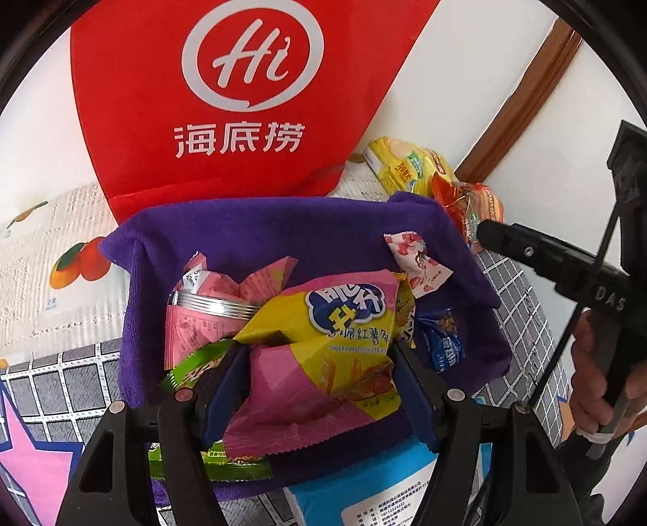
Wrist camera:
How far back from the lens is pixel (222, 185)? Tell me briefly.
Answer: Around 18.3cm.
Find the depth of pixel (481, 275). Tell me briefly.
Answer: 24.7cm, roughly.
Let me know the depth of pixel (224, 168). Tell me briefly.
Answer: Approximately 16.8cm.
quick check: pixel (366, 102) or pixel (490, 303) closer to cam? Tell me briefly.
Answer: Pretty sure it's pixel (366, 102).
distance camera pixel (182, 244)
Tell me briefly.
Answer: That's 17.5cm.
Any idea how far pixel (182, 244) is from pixel (224, 168)? Tell me briefly.
Answer: Approximately 6.8cm.
Is the separation between pixel (523, 321) and the camera under 10cm? (Y/N)
Answer: N
